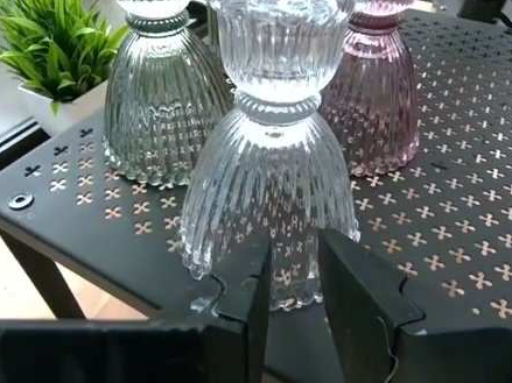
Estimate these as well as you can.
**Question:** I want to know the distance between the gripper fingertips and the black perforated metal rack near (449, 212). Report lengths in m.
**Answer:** 0.082 meters in a straight line.

